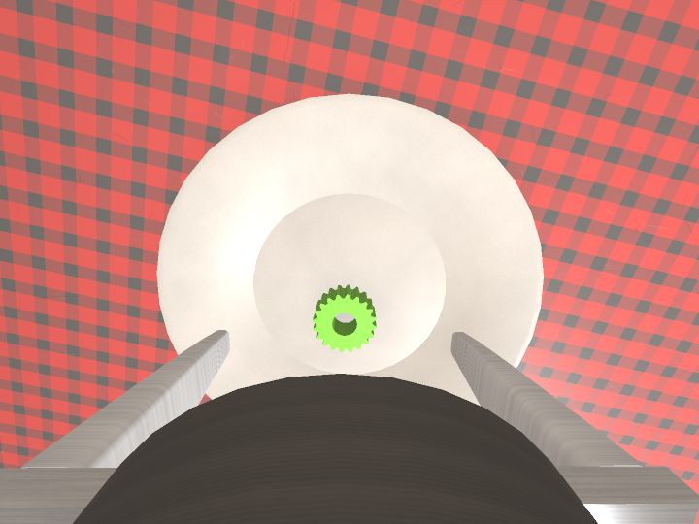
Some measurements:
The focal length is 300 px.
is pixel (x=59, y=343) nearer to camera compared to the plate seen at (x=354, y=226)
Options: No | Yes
No
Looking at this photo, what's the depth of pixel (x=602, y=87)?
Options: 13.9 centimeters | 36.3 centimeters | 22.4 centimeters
13.9 centimeters
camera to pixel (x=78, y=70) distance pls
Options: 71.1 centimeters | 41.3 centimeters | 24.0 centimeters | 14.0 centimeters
14.0 centimeters
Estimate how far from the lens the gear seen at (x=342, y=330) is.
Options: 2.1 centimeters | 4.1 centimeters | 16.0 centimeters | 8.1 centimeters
16.0 centimeters
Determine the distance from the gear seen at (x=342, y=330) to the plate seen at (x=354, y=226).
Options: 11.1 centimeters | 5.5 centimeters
5.5 centimeters
